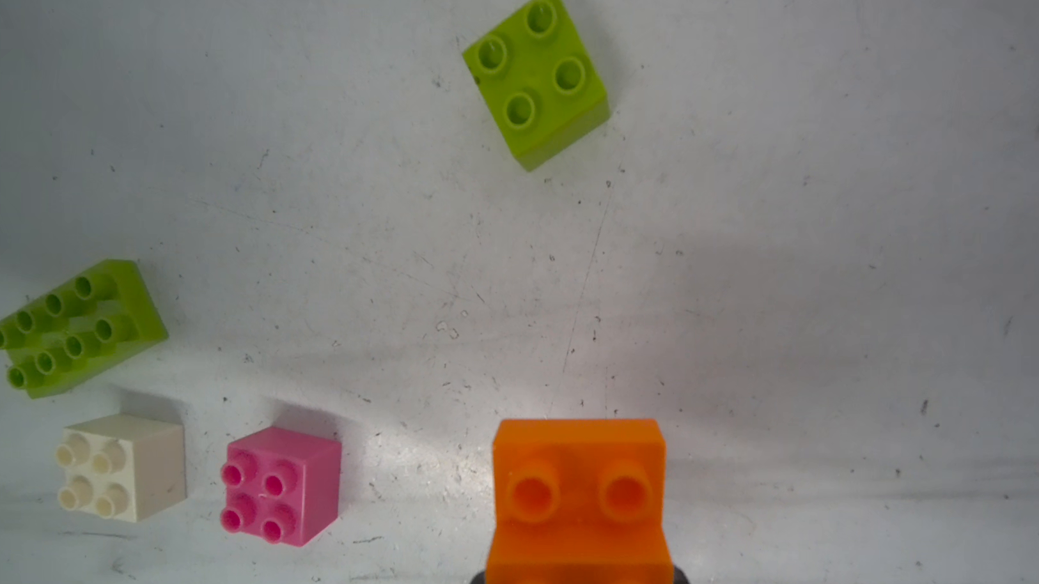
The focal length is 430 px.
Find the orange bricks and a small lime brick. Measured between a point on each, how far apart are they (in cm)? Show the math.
Orange bricks: at (577, 498), depth ≈ 8.2 cm
Small lime brick: at (539, 78), depth ≈ 12.4 cm
Difference in the image plane ≈ 10.0 cm
Depth difference = 12.4 - 8.2 = 4.2 cm
Total distance = √(difference in the image plane² + depth difference²) = √(10.0² + 4.2²) = 10.8 cm
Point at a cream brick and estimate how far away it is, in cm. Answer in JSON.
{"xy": [123, 466], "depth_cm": 16.0}
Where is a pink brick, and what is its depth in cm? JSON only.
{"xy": [284, 487], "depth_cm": 14.5}
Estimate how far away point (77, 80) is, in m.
0.162
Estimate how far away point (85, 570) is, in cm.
19.0
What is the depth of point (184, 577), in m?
0.184
